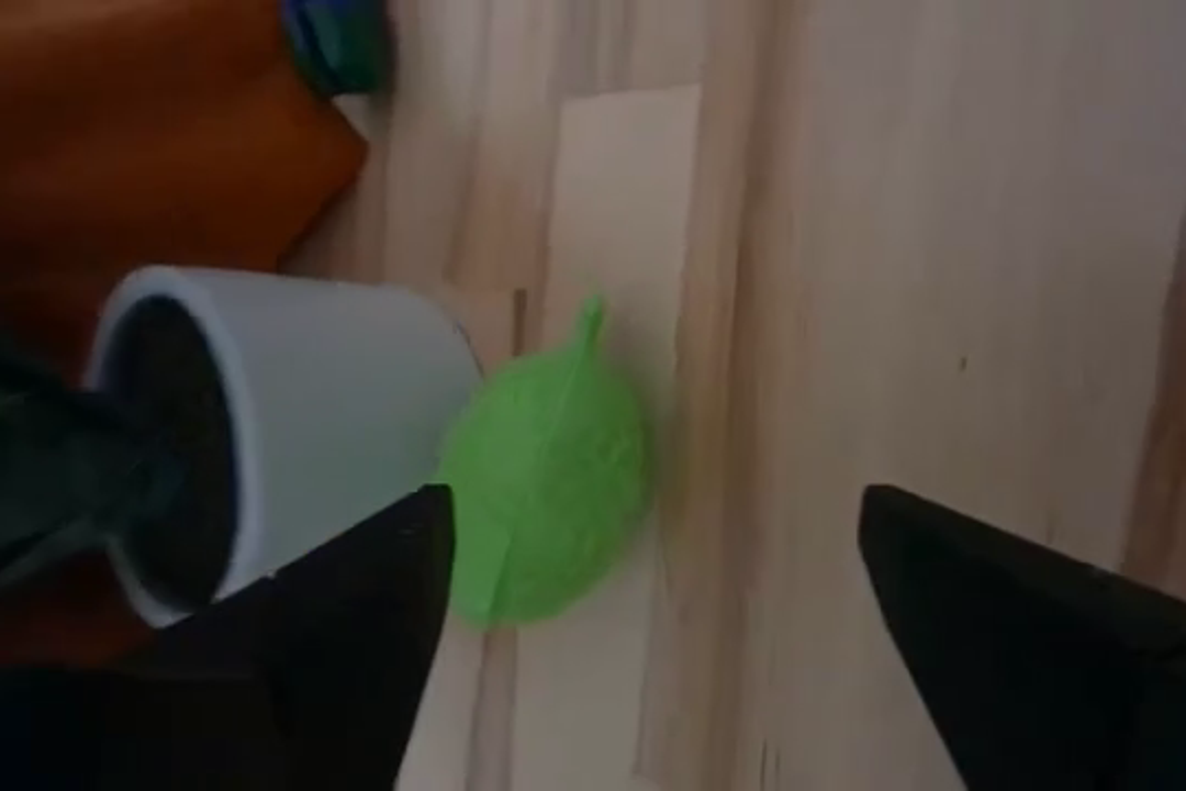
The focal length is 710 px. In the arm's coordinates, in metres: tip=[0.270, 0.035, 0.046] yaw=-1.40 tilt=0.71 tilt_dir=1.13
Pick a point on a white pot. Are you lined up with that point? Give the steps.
White pot: at (264, 451)
Where the gripper would land, going straight down: (798, 495)
Offset right in the picture ≈ -0.096 m
Offset up in the picture ≈ 0.010 m
Picture right, in the arm's axes = (cos(yaw), sin(yaw)) = (cos(-1.40), sin(-1.40)) = (0.170, -0.985)
Picture up, in the arm's axes = (-sin(yaw), cos(yaw)) = (0.985, 0.170)
Move = offset right × picture right + offset up × picture up = -0.096 × (0.170, -0.985) + 0.010 × (0.985, 0.170) = (-0.006, 0.096) m
Target = tip + move = (0.270, 0.035) + (-0.006, 0.096) = (0.264, 0.131) m
Length of the move = √((-0.006)² + 0.096²) = 0.096 m
Lined up (within 0.02 m)? 0.096 ≥ 0.02, so no
